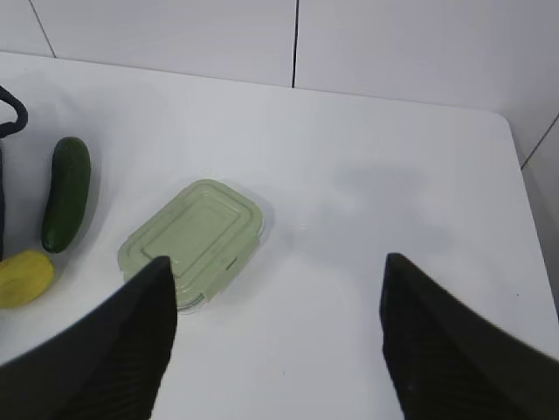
What is the current distance between the fingertips and the cucumber at pixel (65, 193)?
About 17.6 inches

What is the current distance between the fingertips and the lunch box at pixel (194, 239)?
About 12.7 inches

